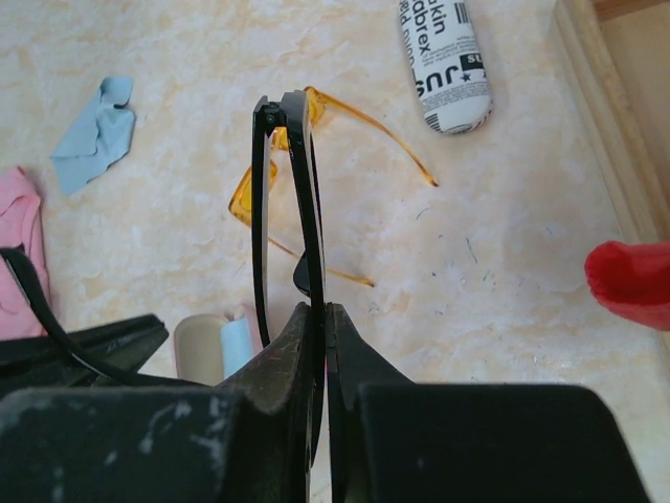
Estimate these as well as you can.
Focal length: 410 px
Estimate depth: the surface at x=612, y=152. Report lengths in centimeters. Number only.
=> 31.4
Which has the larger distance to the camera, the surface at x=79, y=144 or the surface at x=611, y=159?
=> surface at x=79, y=144
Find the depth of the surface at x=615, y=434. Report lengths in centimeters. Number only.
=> 3.3
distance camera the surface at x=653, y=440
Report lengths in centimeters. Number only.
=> 30.1
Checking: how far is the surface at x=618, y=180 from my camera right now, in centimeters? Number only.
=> 31.5
